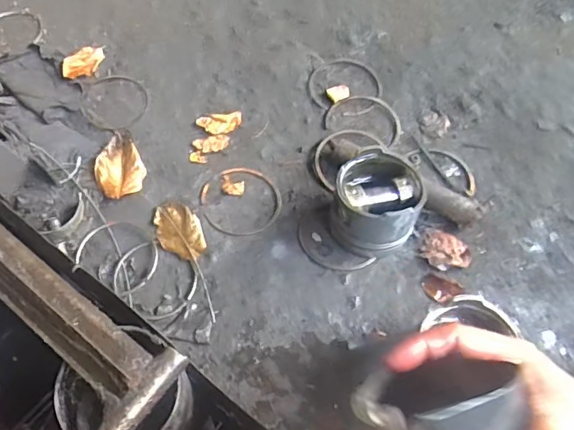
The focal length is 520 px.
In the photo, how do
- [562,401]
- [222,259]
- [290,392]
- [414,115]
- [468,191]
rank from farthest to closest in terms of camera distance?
[414,115] > [468,191] > [222,259] > [290,392] > [562,401]

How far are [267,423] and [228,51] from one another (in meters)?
0.526

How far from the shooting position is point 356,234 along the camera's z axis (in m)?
0.579

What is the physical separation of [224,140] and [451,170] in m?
0.295

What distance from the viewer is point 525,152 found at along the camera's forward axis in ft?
2.343

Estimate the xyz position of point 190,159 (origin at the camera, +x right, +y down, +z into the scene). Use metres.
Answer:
(-0.131, -0.073, 0.671)

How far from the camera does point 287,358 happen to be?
550 millimetres

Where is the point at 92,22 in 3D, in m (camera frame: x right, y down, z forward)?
(-0.304, -0.299, 0.777)

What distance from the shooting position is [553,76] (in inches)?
30.08

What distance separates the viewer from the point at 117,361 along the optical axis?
357mm

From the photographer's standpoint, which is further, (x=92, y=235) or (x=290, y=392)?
(x=92, y=235)

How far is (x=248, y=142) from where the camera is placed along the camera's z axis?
694 mm

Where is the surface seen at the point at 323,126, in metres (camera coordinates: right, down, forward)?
(0.044, -0.118, 0.711)

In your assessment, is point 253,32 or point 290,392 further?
point 253,32

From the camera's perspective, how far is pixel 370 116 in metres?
0.728

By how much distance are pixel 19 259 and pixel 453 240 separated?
0.478 m

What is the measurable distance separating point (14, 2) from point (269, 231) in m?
0.576

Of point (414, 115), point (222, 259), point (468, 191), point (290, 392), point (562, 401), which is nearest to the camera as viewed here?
point (562, 401)

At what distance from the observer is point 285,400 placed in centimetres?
52.8

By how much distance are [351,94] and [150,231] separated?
0.340m

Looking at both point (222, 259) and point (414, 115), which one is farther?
point (414, 115)

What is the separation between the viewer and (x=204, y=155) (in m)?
0.676

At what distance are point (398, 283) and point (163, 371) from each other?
1.067 feet
